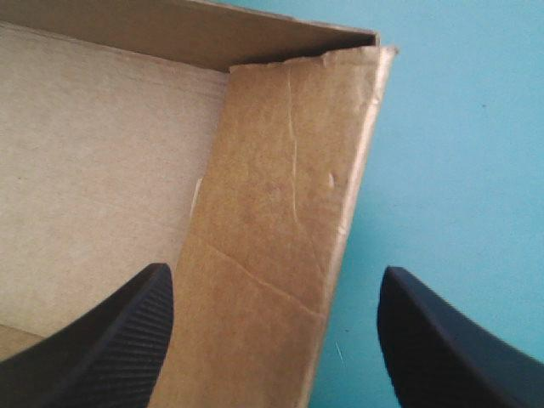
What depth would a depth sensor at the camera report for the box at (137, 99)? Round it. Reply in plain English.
About 25cm from the camera.
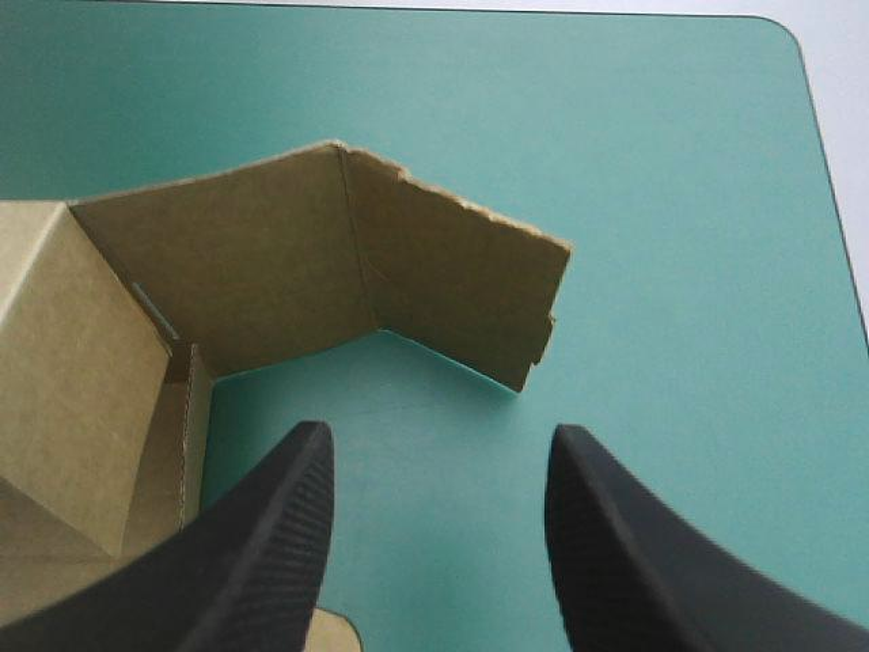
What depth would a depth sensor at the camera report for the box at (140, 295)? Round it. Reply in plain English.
About 33cm from the camera.
